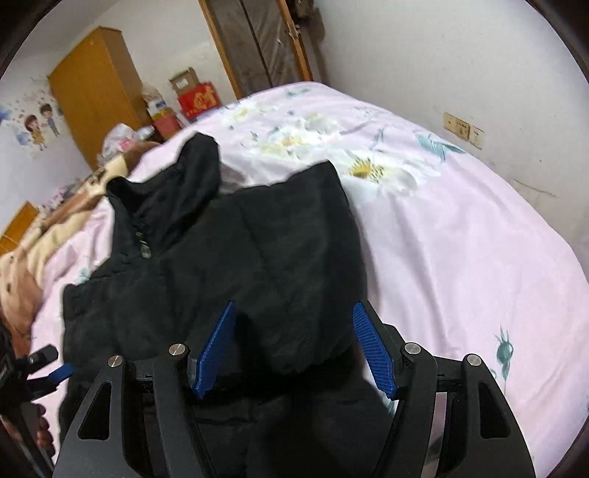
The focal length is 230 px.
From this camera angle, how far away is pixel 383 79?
1.12 m

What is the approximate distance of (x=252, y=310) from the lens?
148 mm

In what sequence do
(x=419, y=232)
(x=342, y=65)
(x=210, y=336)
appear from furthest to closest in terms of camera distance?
(x=342, y=65), (x=419, y=232), (x=210, y=336)

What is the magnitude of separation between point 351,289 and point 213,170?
256mm

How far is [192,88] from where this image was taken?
1788 mm

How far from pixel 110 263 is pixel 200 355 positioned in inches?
15.13

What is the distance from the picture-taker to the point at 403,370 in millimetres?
64

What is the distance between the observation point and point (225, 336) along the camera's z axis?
95 millimetres

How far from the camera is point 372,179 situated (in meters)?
0.23

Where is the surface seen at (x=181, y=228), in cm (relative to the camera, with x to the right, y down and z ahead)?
(-15.3, -2.5, 28.6)

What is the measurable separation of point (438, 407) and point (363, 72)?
1.91 metres

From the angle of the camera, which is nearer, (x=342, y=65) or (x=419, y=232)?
(x=419, y=232)

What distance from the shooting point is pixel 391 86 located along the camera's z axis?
1.09m

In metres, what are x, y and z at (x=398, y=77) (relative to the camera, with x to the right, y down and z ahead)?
(0.634, -1.022, 0.966)

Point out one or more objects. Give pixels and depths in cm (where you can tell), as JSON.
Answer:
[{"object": "pink bedsheet", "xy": [460, 239], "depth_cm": 15.8}, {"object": "folded sleeve", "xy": [295, 239], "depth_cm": 18.0}, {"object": "beige blanket", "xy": [33, 250]}, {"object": "wooden wardrobe", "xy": [96, 88]}]

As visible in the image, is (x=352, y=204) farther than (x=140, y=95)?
No

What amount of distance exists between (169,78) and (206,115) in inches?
26.64

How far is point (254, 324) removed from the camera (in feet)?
0.47
